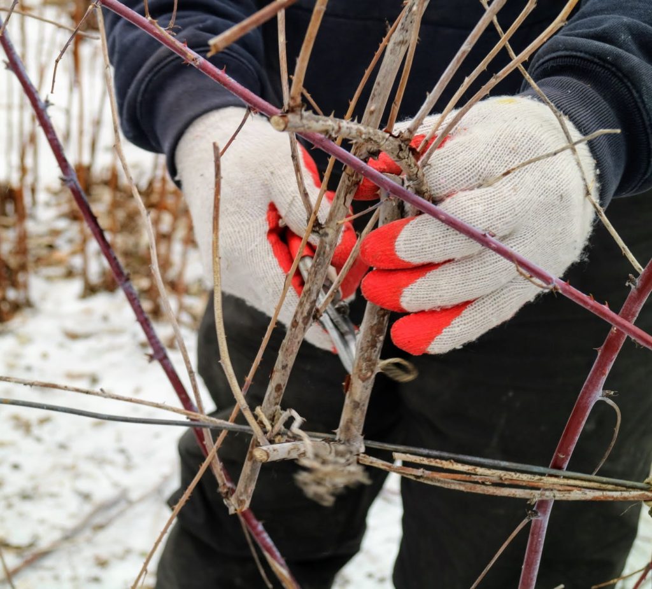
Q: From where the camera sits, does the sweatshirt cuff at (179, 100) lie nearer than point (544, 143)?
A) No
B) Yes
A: A
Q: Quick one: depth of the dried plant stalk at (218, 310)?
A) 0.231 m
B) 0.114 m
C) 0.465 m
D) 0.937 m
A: C
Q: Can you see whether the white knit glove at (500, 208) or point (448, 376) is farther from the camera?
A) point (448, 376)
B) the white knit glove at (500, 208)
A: A
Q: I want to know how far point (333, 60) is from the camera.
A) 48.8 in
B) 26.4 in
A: B
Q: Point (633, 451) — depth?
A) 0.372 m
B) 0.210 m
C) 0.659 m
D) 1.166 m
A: C
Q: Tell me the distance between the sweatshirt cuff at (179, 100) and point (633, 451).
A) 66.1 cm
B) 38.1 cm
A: B
